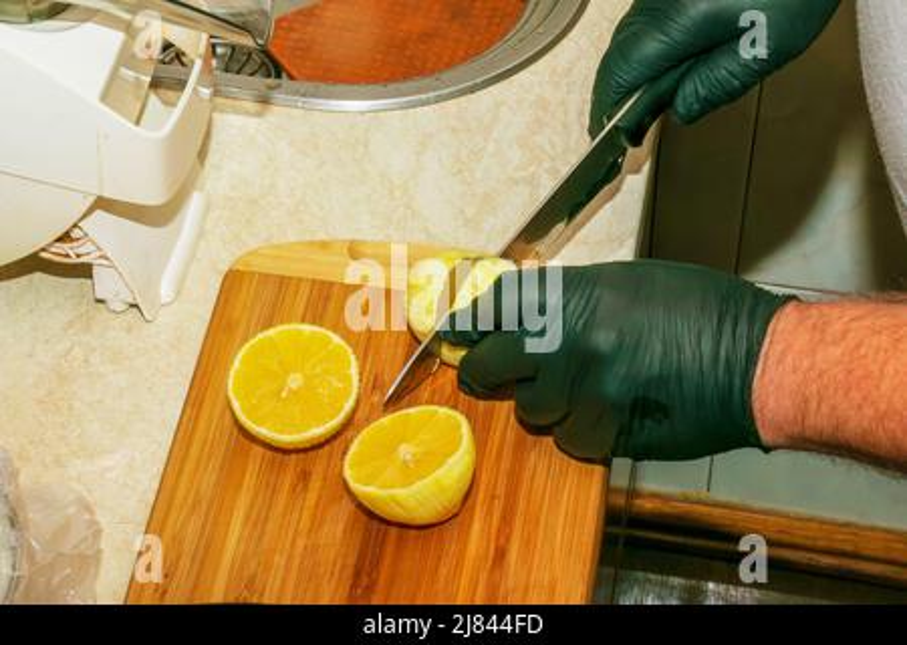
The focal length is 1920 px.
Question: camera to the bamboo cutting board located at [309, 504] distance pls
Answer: That's 96.1 cm.

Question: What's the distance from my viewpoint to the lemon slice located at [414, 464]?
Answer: Somewhere near 94.8 cm.

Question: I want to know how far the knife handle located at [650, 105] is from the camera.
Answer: Depth: 104.5 cm.

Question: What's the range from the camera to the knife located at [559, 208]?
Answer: Approximately 102.3 cm.

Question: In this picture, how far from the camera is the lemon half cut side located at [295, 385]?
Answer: Somewhere near 97.3 cm.

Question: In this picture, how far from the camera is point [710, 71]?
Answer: I'd say 103.7 cm.

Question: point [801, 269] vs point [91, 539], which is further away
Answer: Point [801, 269] is more distant.

